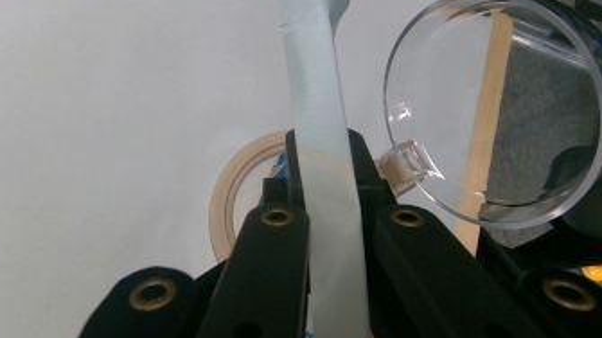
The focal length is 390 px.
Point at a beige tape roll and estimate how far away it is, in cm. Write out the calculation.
Pixel: (265, 148)
Opposite edges: (210, 241), (266, 134)
Size in pixels = sqrt((266 - 210)**2 + (241 - 134)**2) = 121 px
Real size ~ 5.2 cm
Distance from the camera = focal length * real size / size in pixels = 390 * 5.2 / 121 = 16.8 cm
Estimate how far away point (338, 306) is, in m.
0.08
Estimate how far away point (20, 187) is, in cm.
24.2
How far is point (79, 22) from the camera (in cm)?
28.5
